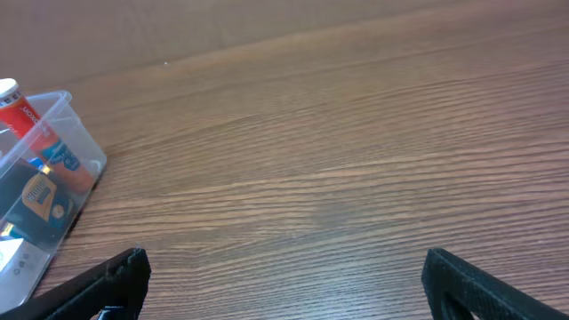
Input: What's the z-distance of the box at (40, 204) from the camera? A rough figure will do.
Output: 0.28 metres
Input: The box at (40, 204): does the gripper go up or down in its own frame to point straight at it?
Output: down
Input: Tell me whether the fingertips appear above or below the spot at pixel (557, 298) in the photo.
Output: above
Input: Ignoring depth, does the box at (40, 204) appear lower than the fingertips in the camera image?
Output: no
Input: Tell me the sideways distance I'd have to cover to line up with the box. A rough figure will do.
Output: 0.24 metres left
